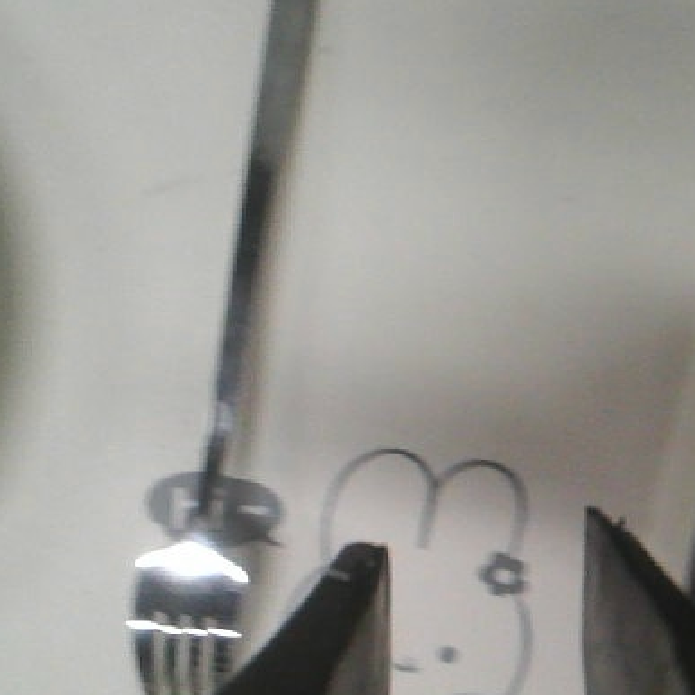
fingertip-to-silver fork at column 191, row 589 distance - 120 mm.
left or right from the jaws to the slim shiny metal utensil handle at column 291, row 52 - Left.
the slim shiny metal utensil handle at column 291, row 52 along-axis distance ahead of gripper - 114 mm.
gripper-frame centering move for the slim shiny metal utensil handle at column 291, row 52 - 45 mm to the left / 66 mm up.
